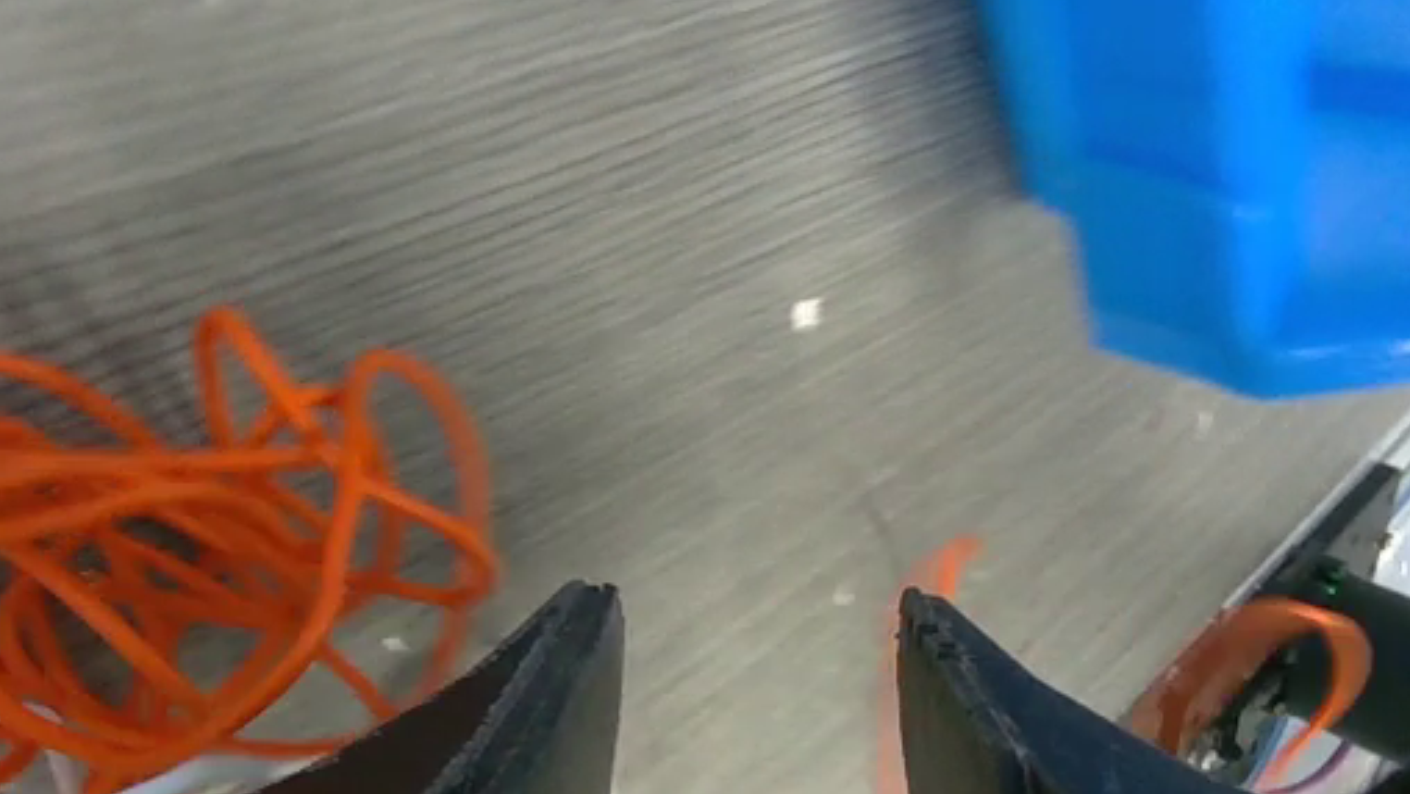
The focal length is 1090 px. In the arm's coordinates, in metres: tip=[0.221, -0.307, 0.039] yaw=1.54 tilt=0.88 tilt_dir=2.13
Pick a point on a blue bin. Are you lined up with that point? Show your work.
Blue bin: pixel (1341, 126)
Spot straight below the gripper: (633, 547)
Gap right in the picture ≈ 0.127 m
Gap up in the picture ≈ 0.055 m
Picture right, in the arm's axes = (cos(yaw), sin(yaw)) = (cos(1.54), sin(1.54)) = (0.031, 1.000)
Picture up, in the arm's axes = (-sin(yaw), cos(yaw)) = (-1.000, 0.031)
Move = gap right × picture right + gap up × picture up = 0.127 × (0.031, 1.000) + 0.055 × (-1.000, 0.031) = (-0.051, 0.129) m
Target = tip + move = (0.221, -0.307) + (-0.051, 0.129) = (0.170, -0.178) m
Length of the move = √((-0.051)² + 0.129²) = 0.139 m
Lined up (within 0.02 m)? 0.139 ≥ 0.02, so no
